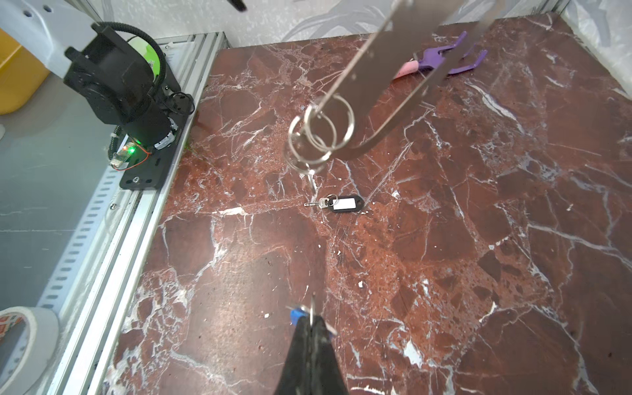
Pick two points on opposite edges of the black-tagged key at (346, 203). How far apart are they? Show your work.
Actual span: about 5.1 cm
Edge pixels: (327, 205), (364, 202)
Apparent span = sqrt((364 - 327)^2 + (205 - 202)^2) = 37 px
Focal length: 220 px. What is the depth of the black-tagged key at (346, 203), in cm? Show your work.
Depth = focal length * actual span / apparent span = 220 * 5.1 / 37 = 30.3 cm
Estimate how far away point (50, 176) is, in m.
0.394
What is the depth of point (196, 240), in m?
0.310
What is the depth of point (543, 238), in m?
0.260
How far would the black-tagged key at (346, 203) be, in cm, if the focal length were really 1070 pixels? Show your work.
Depth = focal length * actual span / apparent span = 1070 * 5.1 / 37 = 147.5 cm
